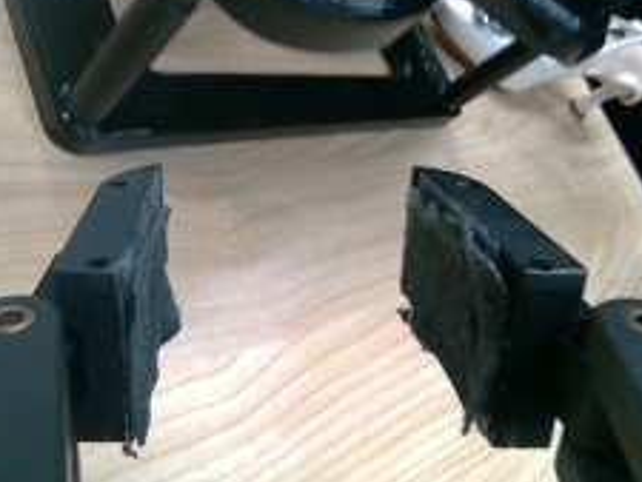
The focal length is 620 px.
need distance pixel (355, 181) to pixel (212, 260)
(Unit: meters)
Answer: 0.106 m.
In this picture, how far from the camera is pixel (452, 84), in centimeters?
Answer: 38.2 cm.
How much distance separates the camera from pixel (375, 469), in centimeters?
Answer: 25.4 cm.
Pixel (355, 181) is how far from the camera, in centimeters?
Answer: 31.6 cm.
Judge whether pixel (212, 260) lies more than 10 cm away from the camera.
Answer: Yes.
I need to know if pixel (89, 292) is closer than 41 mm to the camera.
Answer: No.
